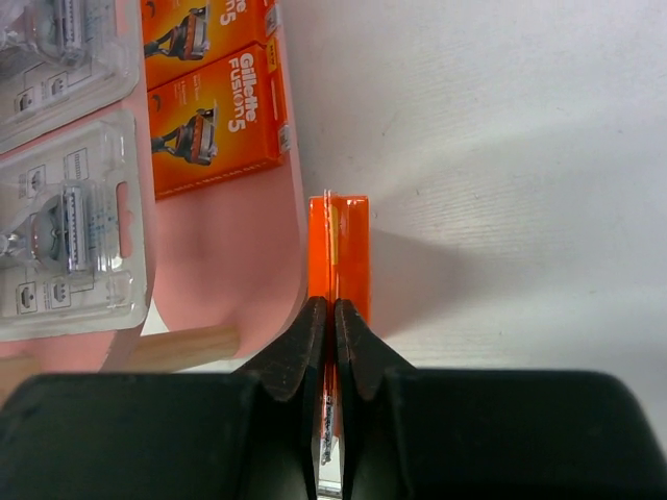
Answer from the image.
Relative to the surface at (633, 356), how far back does the surface at (270, 30) sit?

7.4 cm

Judging by depth only, is the surface at (93, 325) nearer to the viewer than the surface at (306, 190)? True or false?

true

Do you think the surface at (216, 199) or the surface at (131, 325) is closer to the camera?

the surface at (131, 325)

The surface at (19, 479) — depth?

2.9 cm

